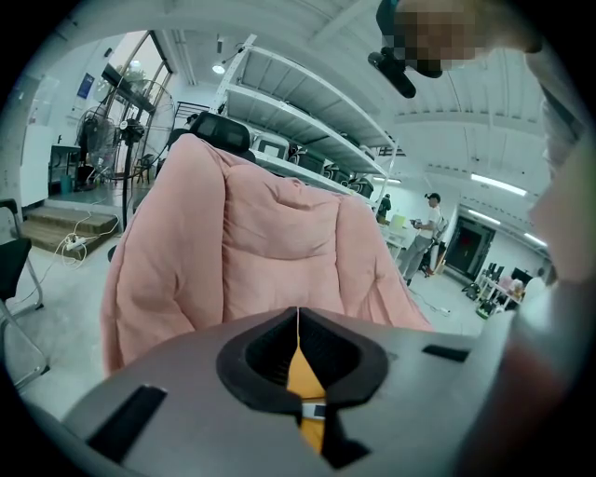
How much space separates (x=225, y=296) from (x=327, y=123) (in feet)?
7.10

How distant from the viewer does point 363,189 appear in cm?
156.3

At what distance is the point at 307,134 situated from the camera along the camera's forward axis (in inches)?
49.46

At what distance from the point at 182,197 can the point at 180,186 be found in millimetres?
18

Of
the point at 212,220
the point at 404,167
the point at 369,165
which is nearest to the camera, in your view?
the point at 212,220

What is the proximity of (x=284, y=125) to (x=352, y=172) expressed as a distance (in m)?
1.34

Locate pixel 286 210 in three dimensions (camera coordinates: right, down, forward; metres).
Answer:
(-0.027, -0.071, 0.343)

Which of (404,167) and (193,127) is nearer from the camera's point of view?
(193,127)

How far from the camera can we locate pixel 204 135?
1.919ft

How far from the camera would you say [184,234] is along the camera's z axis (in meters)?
0.17

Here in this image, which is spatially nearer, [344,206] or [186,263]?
[186,263]

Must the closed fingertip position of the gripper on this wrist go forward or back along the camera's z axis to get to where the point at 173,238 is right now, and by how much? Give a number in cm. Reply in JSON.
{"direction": "forward", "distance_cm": 4.4}

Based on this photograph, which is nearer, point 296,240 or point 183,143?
point 183,143

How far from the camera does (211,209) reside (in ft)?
0.78

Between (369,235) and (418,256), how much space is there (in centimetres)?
254.6

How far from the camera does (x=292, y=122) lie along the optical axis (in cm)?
106.3

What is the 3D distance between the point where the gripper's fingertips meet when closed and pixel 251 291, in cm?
21.4

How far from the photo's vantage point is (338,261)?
45.0 cm

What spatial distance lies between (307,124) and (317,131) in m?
0.14

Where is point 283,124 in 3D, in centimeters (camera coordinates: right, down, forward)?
(-13.4, -112.1, 114.8)

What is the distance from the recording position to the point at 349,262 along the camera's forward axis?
43.3cm

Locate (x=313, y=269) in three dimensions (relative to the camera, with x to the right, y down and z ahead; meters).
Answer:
(0.047, 0.091, 0.403)

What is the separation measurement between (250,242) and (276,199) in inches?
4.67

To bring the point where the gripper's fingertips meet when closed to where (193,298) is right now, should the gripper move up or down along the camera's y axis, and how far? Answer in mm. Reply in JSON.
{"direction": "down", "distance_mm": 33}

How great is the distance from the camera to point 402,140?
2244 mm

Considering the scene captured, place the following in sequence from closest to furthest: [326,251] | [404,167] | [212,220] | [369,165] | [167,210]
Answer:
[167,210], [212,220], [326,251], [369,165], [404,167]

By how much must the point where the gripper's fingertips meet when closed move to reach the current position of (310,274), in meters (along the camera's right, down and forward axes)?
(0.030, 0.049, 0.284)
